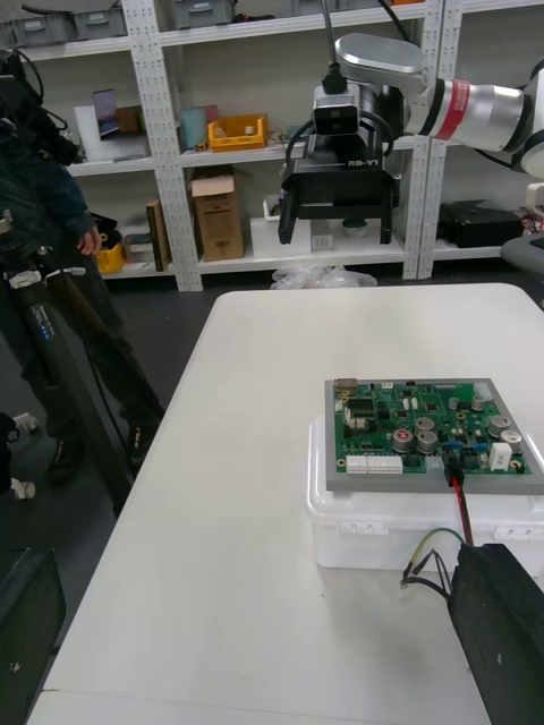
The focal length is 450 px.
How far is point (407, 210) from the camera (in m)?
2.58
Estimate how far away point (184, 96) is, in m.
2.62
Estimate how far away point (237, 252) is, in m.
2.82
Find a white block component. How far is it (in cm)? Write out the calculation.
Location: (499, 457)
Edge pixels: (500, 443), (500, 469)
Span in the image = 469 − 443 = 26 px
True span ≈ 2.5 cm
Distance from the camera = focal length × true span ÷ span in the image = 450 × 2.5 ÷ 26 = 43.3 cm
